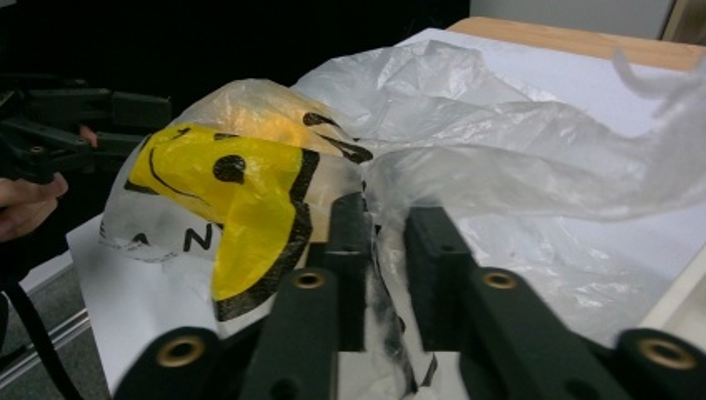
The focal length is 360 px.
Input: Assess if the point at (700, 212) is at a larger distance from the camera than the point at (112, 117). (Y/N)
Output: N
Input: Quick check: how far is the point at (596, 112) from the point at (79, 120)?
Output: 408 mm
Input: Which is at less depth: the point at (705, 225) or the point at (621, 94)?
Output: the point at (705, 225)
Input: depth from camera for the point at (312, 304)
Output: 65 mm
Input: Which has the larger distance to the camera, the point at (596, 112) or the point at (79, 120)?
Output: the point at (596, 112)
